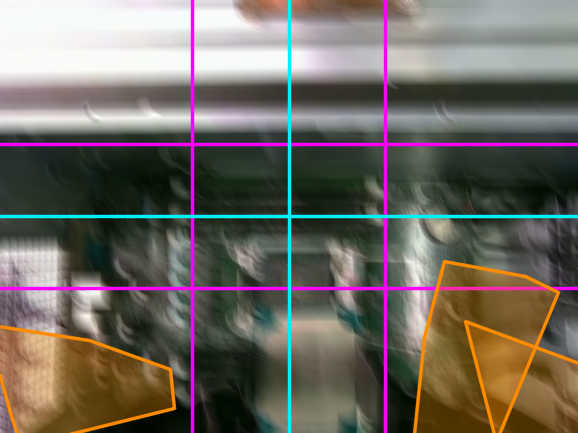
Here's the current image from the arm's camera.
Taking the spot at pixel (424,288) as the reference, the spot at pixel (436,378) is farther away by 2.0 in.
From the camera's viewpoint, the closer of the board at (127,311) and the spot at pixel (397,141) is the spot at pixel (397,141).
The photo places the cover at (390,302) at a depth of 11.0 in.
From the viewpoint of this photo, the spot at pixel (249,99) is 5.4 in away.
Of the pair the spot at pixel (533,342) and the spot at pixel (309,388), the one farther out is the spot at pixel (533,342).
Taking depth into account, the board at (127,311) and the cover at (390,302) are 8.1 in apart.
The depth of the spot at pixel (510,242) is 11.5 in.
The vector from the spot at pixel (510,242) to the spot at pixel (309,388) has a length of 9.1 in.
